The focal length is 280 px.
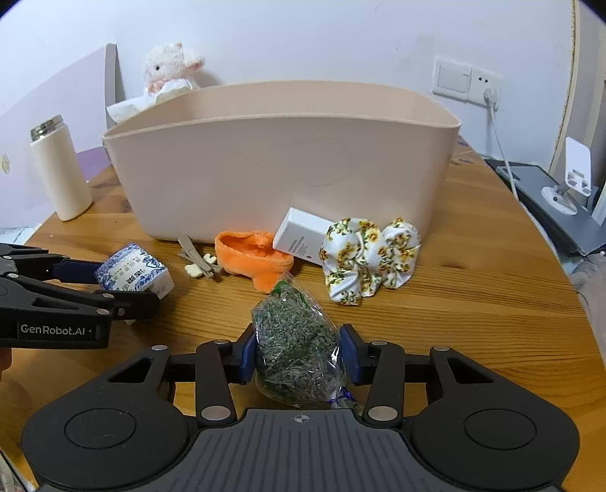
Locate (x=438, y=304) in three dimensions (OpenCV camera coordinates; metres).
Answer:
(0.104, 0.029, 0.194)

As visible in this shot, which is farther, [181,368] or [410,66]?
[410,66]

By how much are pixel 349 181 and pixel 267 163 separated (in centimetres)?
5.4

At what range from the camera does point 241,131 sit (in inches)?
6.12

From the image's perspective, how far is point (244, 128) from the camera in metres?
0.154

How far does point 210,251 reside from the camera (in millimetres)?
244

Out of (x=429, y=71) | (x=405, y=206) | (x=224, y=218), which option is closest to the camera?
(x=405, y=206)

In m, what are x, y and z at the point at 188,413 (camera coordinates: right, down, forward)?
(-0.065, 0.086, 0.141)

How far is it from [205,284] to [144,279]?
0.055m

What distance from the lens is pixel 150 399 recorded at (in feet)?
0.189

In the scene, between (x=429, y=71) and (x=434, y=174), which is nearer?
(x=434, y=174)

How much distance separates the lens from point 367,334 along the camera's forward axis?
7.05 inches

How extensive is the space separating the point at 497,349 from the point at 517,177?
0.497 meters

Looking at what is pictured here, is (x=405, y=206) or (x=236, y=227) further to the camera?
(x=236, y=227)

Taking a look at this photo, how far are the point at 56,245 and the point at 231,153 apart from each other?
296 mm

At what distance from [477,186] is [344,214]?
0.903 ft

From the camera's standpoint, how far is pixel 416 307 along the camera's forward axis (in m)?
0.193

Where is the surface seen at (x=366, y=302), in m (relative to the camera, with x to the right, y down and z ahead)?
(0.048, 0.026, 0.198)

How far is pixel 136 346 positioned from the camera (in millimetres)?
174

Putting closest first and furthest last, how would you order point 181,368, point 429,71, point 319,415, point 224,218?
point 319,415
point 181,368
point 224,218
point 429,71

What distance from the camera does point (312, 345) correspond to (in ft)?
0.399

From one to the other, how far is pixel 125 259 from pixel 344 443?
0.666ft

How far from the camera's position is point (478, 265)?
0.729ft
